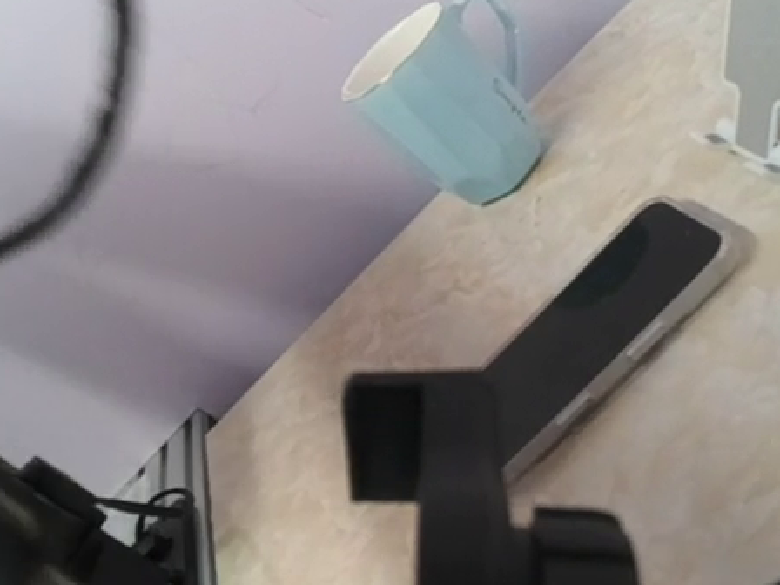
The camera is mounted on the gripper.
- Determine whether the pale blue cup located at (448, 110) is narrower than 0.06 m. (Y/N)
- N
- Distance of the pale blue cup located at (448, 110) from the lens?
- The pale blue cup located at (448, 110) sits about 49.8 cm away.
